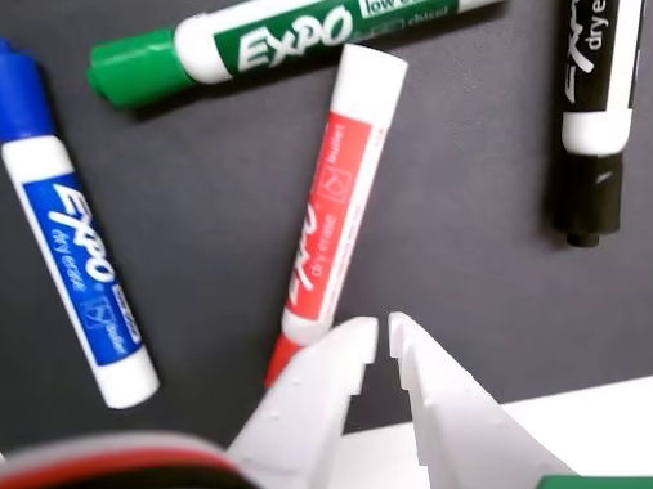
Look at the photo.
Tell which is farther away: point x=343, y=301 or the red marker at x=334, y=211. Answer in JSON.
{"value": "point x=343, y=301"}
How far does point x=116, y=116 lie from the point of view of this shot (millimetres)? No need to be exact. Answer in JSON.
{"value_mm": 116}
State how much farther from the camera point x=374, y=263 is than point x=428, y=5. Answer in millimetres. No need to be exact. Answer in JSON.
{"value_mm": 37}
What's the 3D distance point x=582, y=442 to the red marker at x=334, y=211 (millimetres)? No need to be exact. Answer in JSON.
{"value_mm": 157}
